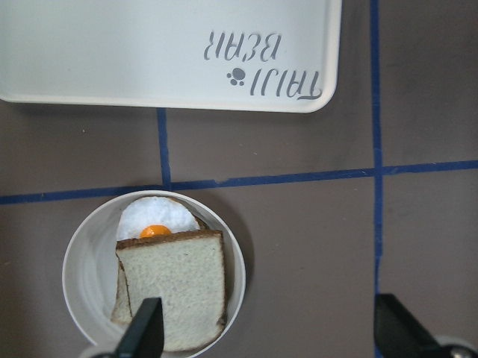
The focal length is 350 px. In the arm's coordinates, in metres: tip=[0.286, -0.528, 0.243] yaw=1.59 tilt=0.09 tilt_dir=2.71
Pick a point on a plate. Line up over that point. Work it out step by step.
Plate: pixel (90, 262)
Where the gripper would land: (243, 222)
Error right in the image ≈ -0.175 m
Error up in the image ≈ -0.041 m
Image right, in the arm's axes = (cos(yaw), sin(yaw)) = (cos(1.59), sin(1.59)) = (-0.019, 1.000)
Image up, in the arm's axes = (-sin(yaw), cos(yaw)) = (-1.000, -0.019)
Move = error right · image right + error up · image up = -0.175 · (-0.019, 1.000) + (-0.041) · (-1.000, -0.019) = (0.044, -0.174) m
Target = tip + move = (0.286, -0.528) + (0.044, -0.174) = (0.330, -0.702) m
Length of the move = √(0.044² + (-0.174)²) = 0.179 m
Already lined up (within 0.02 m)? 0.179 ≥ 0.02, so no
